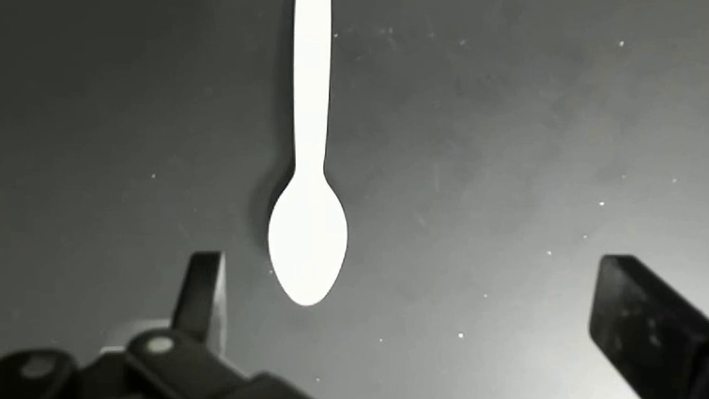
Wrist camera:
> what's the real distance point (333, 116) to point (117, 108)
About 3 in
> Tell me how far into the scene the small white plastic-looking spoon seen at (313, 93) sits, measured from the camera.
About 10 in
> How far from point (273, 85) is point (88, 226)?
About 4 in
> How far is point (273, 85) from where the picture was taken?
About 10 in
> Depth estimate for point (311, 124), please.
About 10 in
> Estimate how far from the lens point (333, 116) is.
About 11 in
